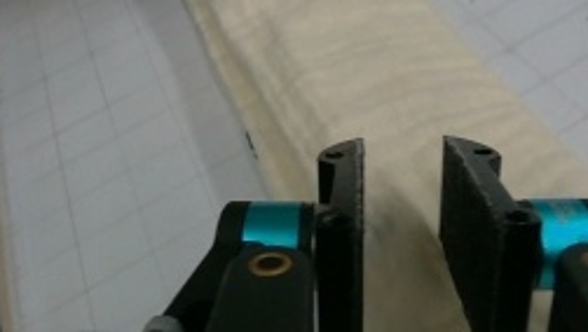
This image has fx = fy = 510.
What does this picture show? It shows a robot gripper's open black jaws in front of a strip of cream cloth on a light, grid-lined surface.
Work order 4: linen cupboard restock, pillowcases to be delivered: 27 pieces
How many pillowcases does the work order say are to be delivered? The work order calls for 27 pieces.
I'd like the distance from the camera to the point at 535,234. 6.9 cm
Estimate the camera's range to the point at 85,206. 19.4 cm
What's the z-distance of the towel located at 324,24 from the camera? 19.1 cm
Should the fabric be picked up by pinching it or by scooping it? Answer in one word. Pinching
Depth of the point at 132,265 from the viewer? 17.3 cm
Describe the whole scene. A black gripper with two open jaws and shiny blue-green parts reaches in from the bottom of the view. Beyond it, a long piece of cream fabric lies across a pale surface marked with a grid of thin lines.
